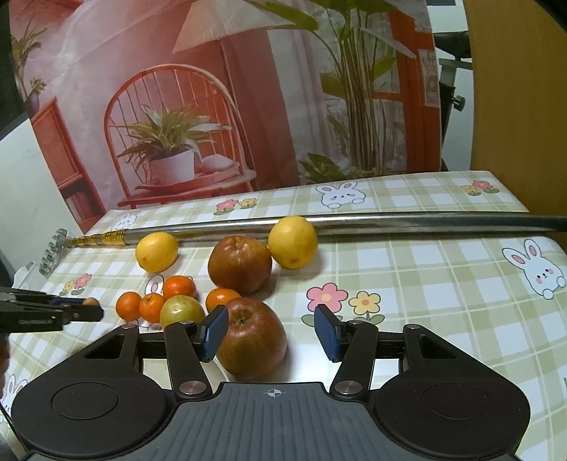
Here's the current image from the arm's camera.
Query: Which has the lower depth value, point [319, 79] or point [278, 325]?
Result: Point [278, 325].
Query: How much further from the lens than point [447, 201] is point [346, 176]?
Result: 12.7 inches.
Query: Can you tell how far point [250, 257] is from the camera?
Result: 10.5 inches.
Query: Is point [325, 64] or is point [389, 281] the farther one from the camera?
Result: Point [325, 64].
Query: I want to know how far point [346, 176] is from point [278, 325].
Result: 21.8 inches.
